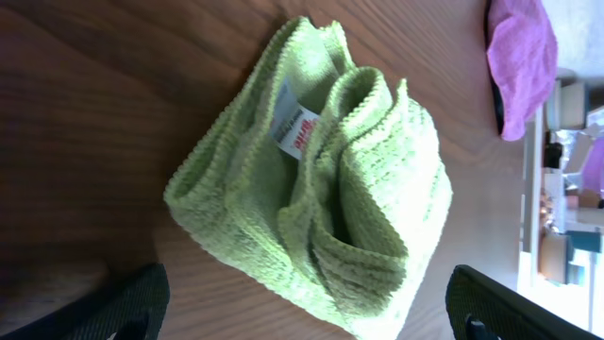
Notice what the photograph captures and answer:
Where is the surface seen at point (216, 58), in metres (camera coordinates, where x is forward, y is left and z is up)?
(0.114, 0.033, 0.042)

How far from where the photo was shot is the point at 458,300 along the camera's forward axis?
89 mm

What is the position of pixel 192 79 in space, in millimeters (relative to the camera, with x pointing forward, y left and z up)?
(107, 40, 32)

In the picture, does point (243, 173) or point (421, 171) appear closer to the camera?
point (243, 173)

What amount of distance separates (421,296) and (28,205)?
0.948ft

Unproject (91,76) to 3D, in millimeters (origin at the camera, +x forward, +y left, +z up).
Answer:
(85, 60, 26)

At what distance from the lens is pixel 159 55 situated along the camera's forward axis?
9.9 cm

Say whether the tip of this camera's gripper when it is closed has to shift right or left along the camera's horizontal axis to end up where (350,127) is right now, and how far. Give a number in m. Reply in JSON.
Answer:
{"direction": "right", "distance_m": 0.018}

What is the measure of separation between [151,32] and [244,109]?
3.8 cm

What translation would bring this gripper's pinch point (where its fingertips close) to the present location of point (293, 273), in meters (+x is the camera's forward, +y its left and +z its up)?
(0.039, 0.004, -0.011)

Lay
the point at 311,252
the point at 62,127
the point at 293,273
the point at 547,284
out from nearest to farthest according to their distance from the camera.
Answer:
the point at 62,127 → the point at 311,252 → the point at 293,273 → the point at 547,284

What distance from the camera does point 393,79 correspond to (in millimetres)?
221

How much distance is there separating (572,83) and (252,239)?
1.470m

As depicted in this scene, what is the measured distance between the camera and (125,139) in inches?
3.62

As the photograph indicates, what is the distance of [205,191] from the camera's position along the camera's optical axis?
9.5cm

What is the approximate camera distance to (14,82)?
2.90 inches

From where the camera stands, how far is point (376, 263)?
0.307 feet

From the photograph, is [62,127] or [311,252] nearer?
[62,127]

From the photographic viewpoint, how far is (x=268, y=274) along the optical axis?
0.406 feet

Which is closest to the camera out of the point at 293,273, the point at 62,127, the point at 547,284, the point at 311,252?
the point at 62,127

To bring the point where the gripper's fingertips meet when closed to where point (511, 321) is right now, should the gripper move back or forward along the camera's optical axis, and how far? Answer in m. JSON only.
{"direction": "back", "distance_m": 0.029}

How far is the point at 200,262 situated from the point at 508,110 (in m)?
0.528

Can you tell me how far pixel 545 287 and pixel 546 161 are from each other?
19.12 inches

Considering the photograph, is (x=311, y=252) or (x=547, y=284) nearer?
(x=311, y=252)

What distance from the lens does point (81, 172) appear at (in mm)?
84

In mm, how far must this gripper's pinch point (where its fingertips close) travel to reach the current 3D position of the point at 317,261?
13

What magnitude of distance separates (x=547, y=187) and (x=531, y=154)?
18.9 cm
